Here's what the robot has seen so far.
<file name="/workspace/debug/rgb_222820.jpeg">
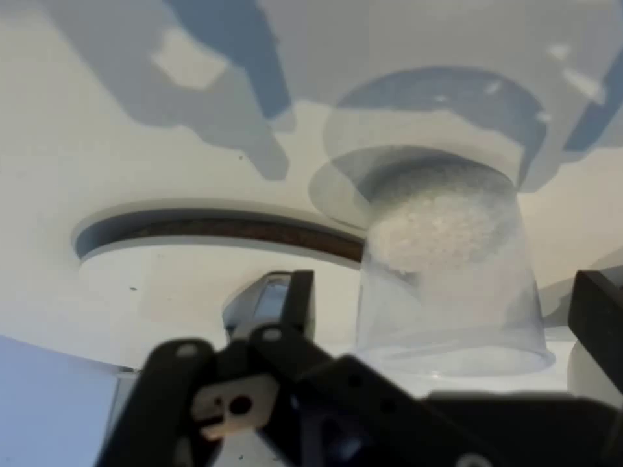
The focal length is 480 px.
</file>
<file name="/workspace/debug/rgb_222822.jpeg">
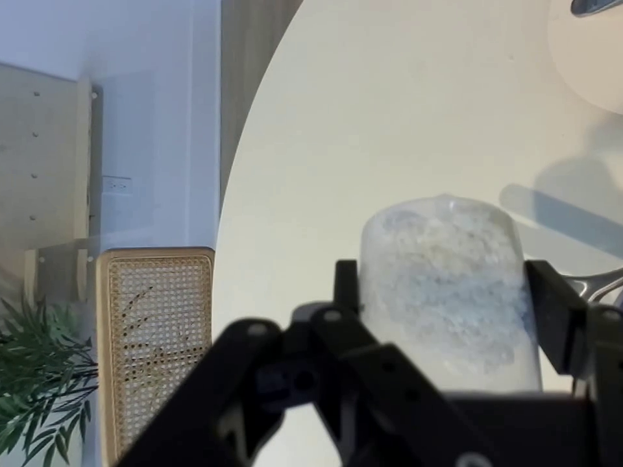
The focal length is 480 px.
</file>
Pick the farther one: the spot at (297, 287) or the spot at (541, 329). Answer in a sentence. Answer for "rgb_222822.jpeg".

It's the spot at (297, 287).

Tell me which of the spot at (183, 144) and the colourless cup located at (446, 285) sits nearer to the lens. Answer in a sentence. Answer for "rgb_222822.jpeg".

Pretty sure it's the colourless cup located at (446, 285).

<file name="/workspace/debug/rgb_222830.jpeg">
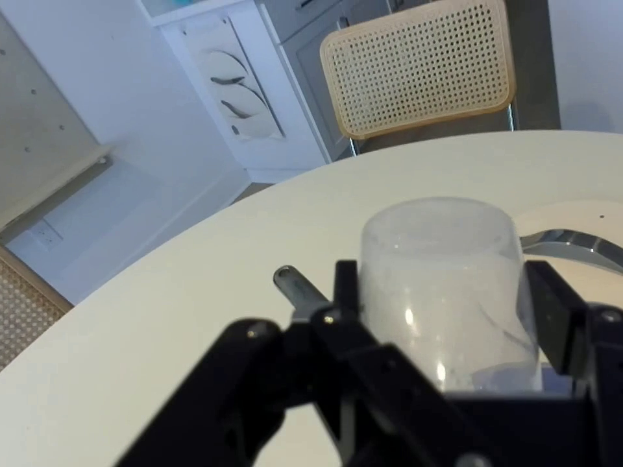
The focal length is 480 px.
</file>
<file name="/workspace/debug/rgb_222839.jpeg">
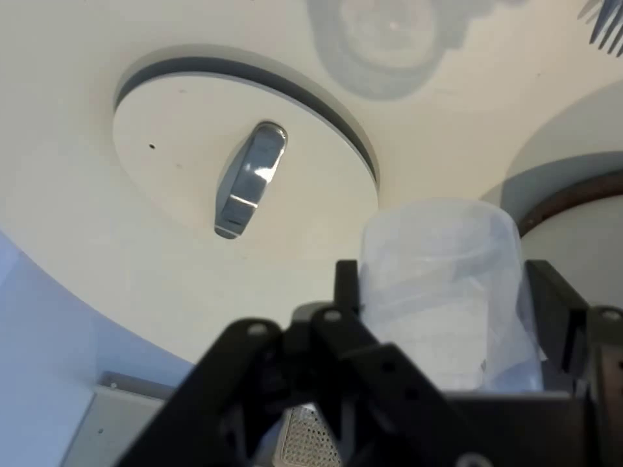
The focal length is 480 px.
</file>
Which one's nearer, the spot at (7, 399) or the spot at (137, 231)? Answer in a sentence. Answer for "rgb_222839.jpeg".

That would be the spot at (137, 231).

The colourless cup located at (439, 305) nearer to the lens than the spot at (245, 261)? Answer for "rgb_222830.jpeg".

yep

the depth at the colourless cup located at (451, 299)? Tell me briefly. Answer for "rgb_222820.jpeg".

Looks like 0.140 metres.

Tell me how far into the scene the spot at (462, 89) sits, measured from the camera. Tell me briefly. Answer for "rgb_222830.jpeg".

Around 1.134 metres.

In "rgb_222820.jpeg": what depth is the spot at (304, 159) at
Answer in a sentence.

The camera is 0.171 metres from the spot at (304, 159).

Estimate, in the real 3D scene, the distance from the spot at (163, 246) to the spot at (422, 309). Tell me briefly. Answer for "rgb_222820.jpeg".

Looks like 0.123 metres.

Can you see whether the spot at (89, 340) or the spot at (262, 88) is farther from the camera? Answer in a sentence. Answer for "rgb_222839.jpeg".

It's the spot at (89, 340).

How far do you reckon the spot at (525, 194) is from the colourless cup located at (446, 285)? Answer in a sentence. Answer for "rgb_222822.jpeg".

That's roughly 0.345 metres.

